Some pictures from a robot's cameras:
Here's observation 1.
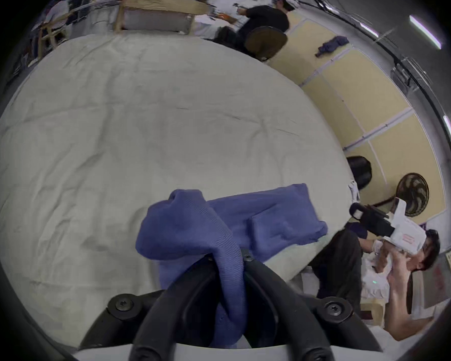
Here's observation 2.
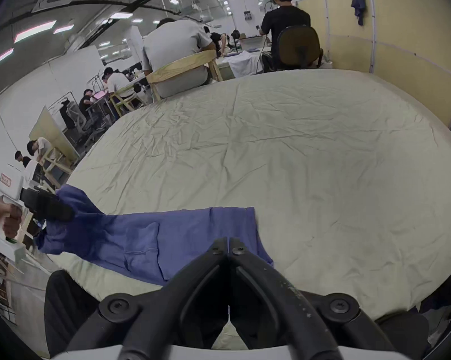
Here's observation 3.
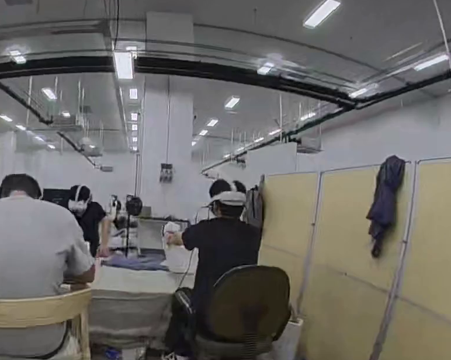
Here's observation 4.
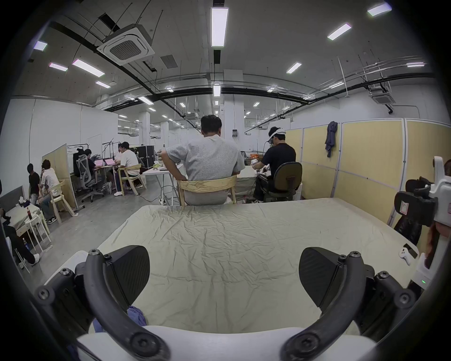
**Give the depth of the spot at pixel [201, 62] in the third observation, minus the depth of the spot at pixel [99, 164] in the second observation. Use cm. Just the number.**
574.8

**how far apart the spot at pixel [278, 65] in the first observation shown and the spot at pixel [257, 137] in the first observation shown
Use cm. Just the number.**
216.5

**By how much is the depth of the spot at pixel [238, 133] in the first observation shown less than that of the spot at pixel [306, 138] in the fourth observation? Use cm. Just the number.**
178.8

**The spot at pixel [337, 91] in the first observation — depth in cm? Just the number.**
105.5

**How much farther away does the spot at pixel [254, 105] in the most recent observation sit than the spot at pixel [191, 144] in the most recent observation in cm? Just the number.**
632.9

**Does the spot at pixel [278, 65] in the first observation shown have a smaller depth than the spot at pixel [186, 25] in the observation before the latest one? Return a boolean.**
true

